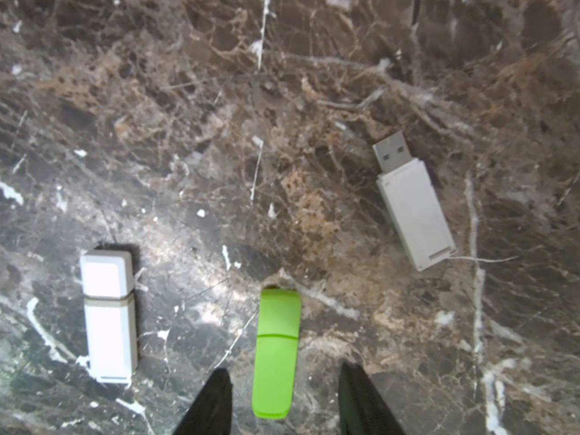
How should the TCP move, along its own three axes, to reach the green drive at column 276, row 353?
0.005m to the left, then 0.023m down, then 0.029m forward

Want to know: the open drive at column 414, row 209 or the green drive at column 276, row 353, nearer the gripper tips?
the green drive

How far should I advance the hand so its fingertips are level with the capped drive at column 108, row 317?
approx. 0.031m

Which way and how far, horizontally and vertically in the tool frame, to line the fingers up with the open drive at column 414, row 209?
0.050m to the right, then 0.035m up

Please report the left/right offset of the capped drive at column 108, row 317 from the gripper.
0.076m to the left

